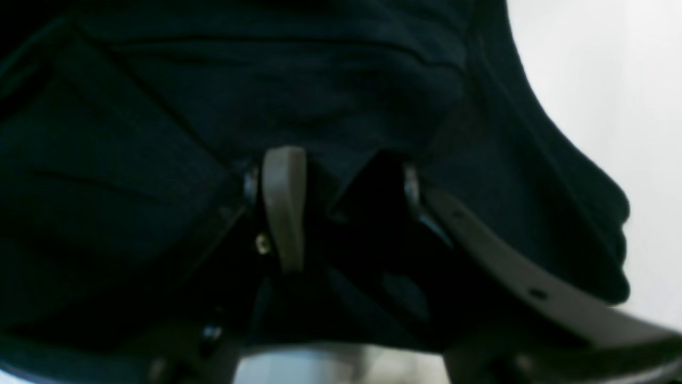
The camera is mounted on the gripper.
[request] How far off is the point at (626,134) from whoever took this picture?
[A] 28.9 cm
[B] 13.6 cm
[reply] [B]
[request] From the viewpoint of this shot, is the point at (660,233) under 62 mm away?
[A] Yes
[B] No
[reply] [B]
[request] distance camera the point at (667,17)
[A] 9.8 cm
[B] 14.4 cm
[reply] [B]
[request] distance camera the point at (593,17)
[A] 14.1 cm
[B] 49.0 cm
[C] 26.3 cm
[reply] [A]
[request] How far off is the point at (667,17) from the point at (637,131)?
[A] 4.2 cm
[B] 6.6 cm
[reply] [B]
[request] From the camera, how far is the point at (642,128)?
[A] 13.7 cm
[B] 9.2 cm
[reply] [A]
